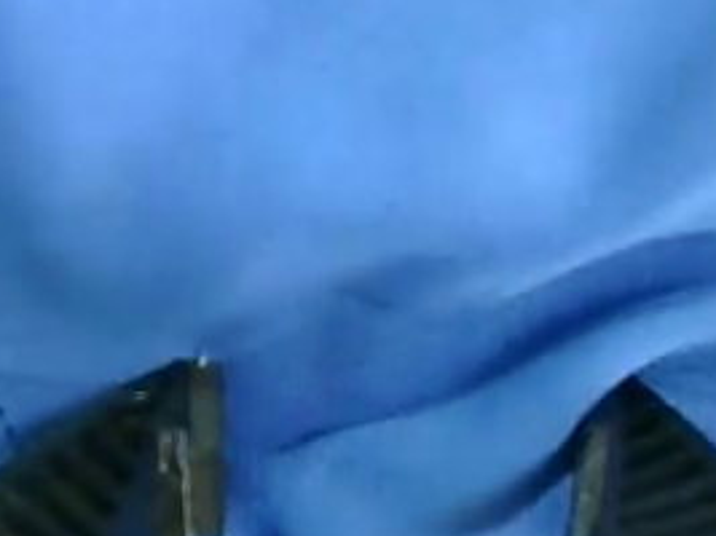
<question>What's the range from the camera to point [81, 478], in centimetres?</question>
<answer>~10.3 centimetres</answer>
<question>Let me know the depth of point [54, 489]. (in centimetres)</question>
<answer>~10.2 centimetres</answer>
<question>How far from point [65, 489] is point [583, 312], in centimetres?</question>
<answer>~5.2 centimetres</answer>
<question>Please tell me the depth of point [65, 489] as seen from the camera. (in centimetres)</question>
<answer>~10.2 centimetres</answer>
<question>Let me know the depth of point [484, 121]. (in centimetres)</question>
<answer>~10.7 centimetres</answer>
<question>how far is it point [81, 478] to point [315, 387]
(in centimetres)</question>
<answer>~2.8 centimetres</answer>
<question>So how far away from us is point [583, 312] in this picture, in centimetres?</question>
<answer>~12.1 centimetres</answer>
